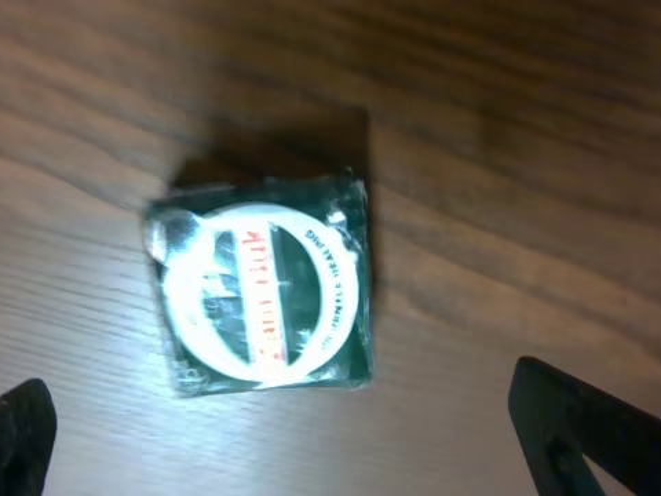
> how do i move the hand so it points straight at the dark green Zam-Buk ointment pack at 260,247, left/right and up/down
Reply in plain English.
3mm left and 19mm up.
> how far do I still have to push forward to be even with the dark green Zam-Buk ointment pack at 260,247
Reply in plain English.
Approx. 42mm.
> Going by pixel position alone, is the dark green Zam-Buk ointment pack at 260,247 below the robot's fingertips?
No.
